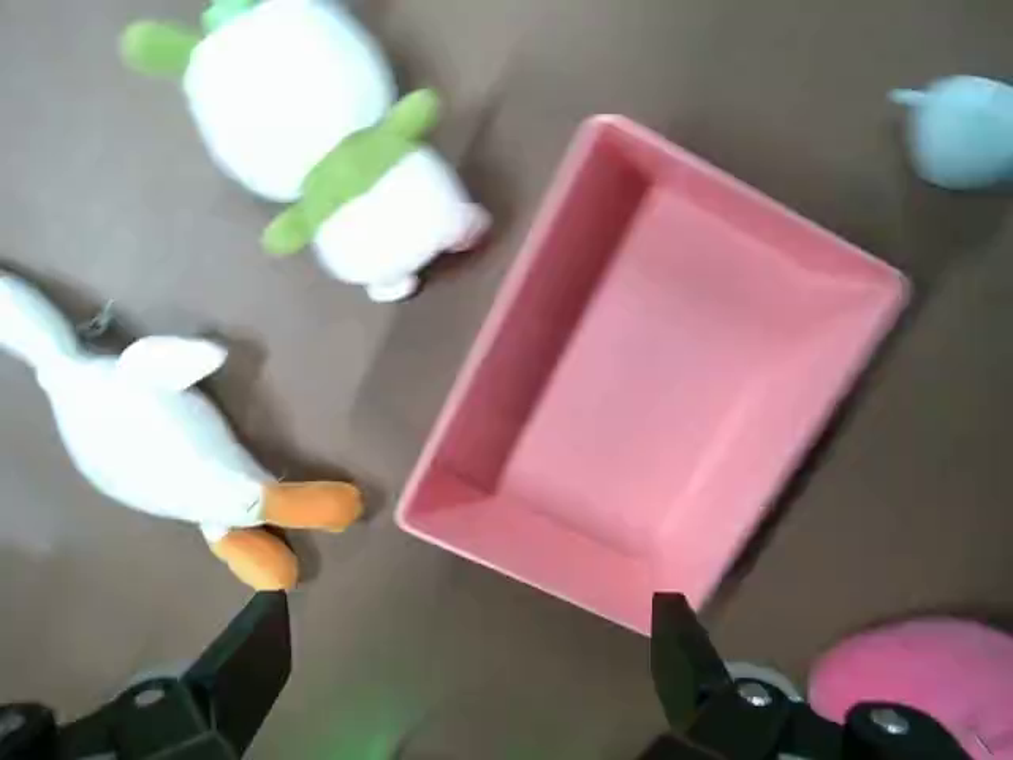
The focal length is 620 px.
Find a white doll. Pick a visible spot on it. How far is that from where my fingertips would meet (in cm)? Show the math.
Where the fingertips would meet: at (474, 597), depth ≈ 15.6 cm
White doll: at (146, 439), depth ≈ 46.7 cm
Ahead = object depth − fingertip depth = 46.7 − 15.6 = 31.1 cm
Right of the fingertips ≈ -26.9 cm
Down from the fingertips ≈ -1.1 cm
Total distance = √(ahead² + right² + down²) = √(31.1² + (-26.9)² + (-1.1)²) = 41.1 cm
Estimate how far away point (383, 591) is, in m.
0.584
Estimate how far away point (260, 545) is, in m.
0.532
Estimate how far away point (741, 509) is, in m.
0.469
